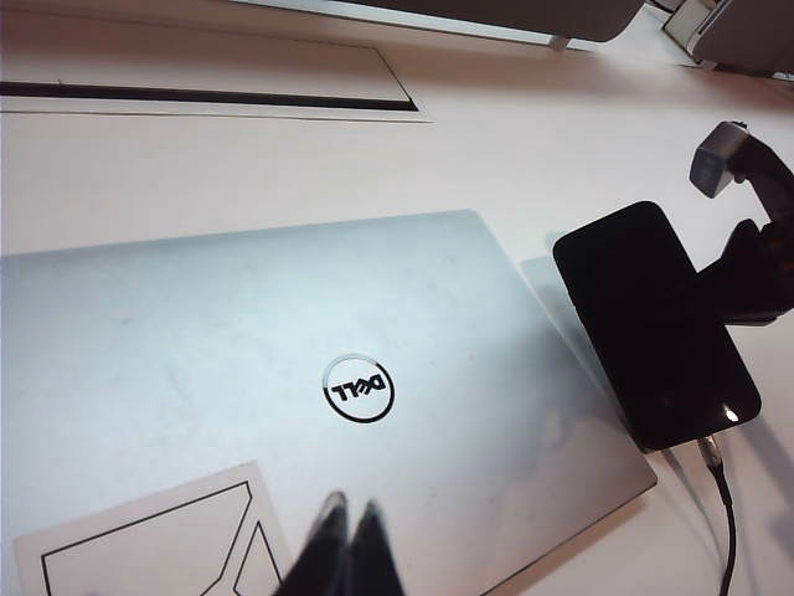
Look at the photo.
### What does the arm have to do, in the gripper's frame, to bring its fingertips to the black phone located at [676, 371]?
7.2 inches right; 5.5 inches down; 9.3 inches forward

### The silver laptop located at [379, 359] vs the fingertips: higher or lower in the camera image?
higher

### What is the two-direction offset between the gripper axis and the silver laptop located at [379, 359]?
0.3 inches left; 4.0 inches down

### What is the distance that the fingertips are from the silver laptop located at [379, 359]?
about 8.7 inches

